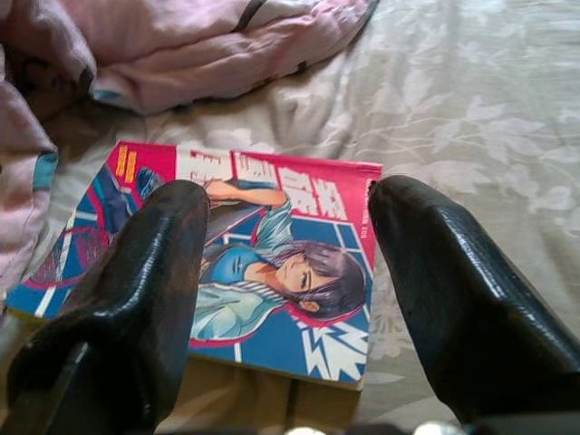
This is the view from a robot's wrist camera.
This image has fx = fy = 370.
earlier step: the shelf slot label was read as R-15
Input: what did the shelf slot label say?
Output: it said R-15
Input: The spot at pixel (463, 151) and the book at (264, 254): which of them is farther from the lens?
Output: the spot at pixel (463, 151)
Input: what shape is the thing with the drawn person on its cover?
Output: it's rectangular and fairly flat.
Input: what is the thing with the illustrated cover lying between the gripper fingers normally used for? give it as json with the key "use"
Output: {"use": "reading"}
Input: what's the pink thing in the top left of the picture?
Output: a bunched-up patterned fabric
